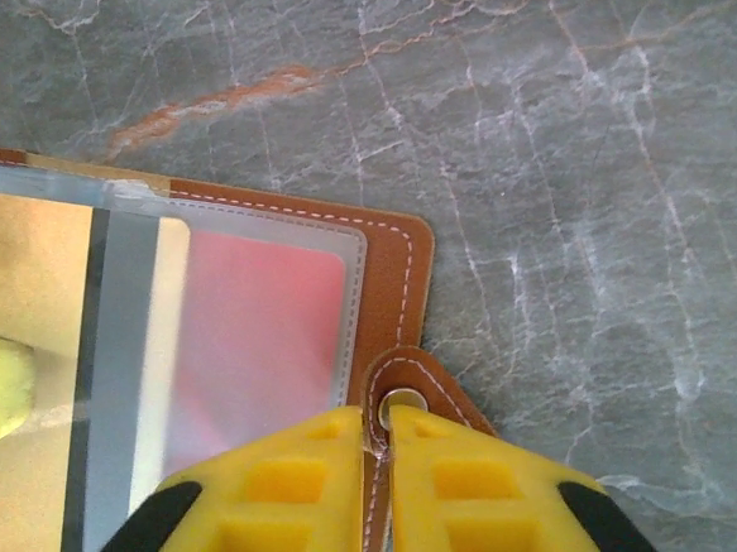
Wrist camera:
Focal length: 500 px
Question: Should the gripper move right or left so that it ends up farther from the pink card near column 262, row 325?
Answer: right

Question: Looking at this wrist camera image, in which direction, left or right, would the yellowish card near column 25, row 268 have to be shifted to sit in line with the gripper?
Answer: right

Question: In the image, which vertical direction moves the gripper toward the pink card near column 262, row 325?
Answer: up

